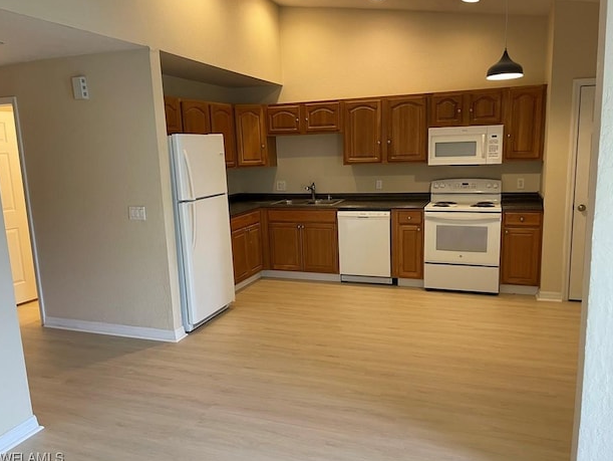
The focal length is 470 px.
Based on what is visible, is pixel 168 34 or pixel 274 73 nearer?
pixel 168 34

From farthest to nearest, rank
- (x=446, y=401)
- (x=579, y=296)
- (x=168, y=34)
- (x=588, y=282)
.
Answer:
(x=579, y=296)
(x=168, y=34)
(x=446, y=401)
(x=588, y=282)

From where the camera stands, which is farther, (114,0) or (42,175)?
(42,175)

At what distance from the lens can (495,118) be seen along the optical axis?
4815 millimetres

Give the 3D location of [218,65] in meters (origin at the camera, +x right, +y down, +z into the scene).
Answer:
(-0.82, -1.53, 4.36)

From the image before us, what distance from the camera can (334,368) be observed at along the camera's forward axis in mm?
3330

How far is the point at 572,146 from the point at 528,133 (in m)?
0.50

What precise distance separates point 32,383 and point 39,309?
58.7 inches

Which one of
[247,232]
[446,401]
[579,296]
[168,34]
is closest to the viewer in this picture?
[446,401]

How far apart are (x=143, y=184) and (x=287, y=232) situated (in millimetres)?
2161

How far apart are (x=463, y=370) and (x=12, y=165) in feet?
16.1

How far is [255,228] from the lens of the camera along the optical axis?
5541 millimetres

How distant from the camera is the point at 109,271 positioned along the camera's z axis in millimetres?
4003

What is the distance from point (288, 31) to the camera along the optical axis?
5.64 m

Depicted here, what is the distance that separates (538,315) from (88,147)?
414 centimetres

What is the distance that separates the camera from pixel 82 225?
4.00 metres

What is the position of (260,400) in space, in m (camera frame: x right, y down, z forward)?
(-0.29, 1.07, 2.95)

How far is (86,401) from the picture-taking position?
303cm

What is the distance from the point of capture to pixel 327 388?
306 cm

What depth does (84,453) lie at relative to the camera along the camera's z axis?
8.20ft

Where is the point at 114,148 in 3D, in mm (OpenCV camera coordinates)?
(-1529, -656, 3740)

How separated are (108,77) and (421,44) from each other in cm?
336

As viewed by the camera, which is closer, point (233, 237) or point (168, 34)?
point (168, 34)
